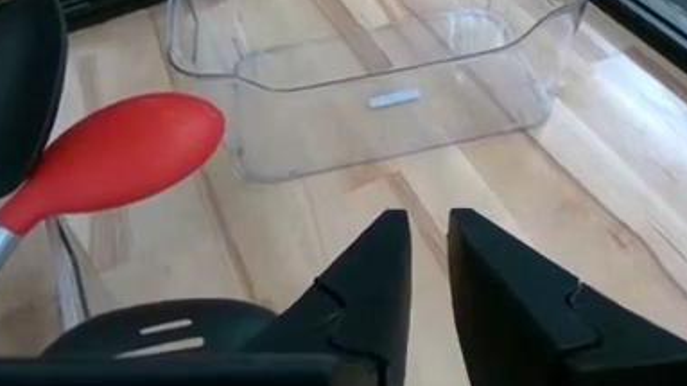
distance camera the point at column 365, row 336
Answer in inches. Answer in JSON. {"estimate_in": 2.5}
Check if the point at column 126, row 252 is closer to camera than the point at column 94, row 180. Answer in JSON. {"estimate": false}
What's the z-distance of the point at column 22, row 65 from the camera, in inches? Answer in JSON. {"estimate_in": 10.7}
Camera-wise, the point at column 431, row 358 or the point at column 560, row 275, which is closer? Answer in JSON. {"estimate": "point at column 560, row 275"}
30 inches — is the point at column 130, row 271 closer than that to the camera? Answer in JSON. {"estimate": true}
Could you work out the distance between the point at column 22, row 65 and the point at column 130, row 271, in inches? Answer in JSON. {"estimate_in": 5.8}
